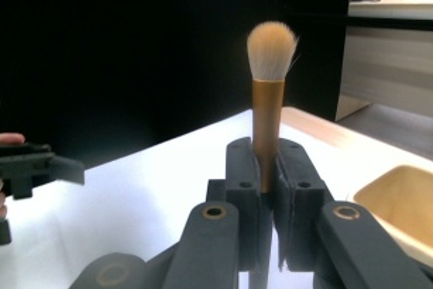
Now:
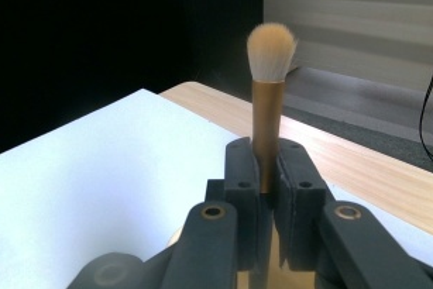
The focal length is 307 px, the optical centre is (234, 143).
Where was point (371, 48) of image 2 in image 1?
out of view
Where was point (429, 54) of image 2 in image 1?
out of view
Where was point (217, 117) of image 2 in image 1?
[317, 138]
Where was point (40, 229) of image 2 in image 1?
[191, 204]
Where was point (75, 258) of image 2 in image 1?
hidden
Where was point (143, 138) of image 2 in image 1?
hidden
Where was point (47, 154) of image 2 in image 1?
[182, 153]
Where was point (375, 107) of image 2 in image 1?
out of view
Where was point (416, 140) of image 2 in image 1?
out of view
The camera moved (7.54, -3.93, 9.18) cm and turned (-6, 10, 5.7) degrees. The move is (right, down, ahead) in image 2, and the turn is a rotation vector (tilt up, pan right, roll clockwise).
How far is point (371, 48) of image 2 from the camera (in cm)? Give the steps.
Match in image 1: out of view, so can't triangulate
Depth ≈ 129.5 cm
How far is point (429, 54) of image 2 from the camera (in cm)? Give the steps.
Match in image 1: out of view, so can't triangulate
Depth ≈ 115.2 cm
